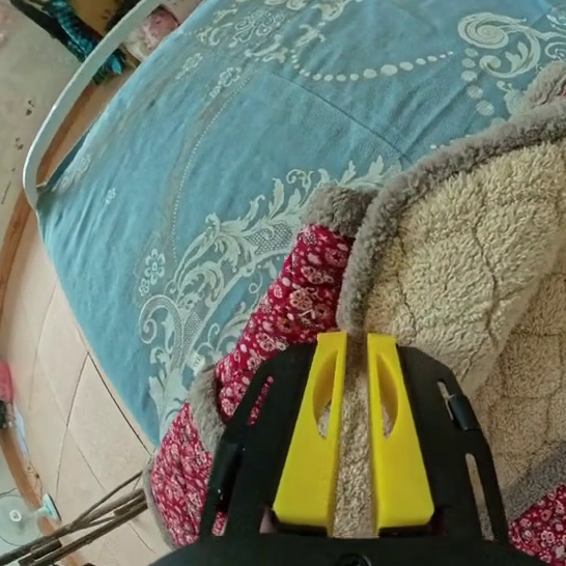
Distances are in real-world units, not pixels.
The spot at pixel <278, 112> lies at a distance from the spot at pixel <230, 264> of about 181 mm.
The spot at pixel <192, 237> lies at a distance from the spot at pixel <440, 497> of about 331 mm.
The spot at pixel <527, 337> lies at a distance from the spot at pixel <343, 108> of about 281 mm.
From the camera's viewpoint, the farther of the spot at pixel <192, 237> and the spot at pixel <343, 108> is the spot at pixel <192, 237>.
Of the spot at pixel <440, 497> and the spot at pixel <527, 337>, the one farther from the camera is the spot at pixel <527, 337>.
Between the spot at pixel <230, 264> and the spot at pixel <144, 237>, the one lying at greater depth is the spot at pixel <144, 237>.
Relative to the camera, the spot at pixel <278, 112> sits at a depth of 314 mm.
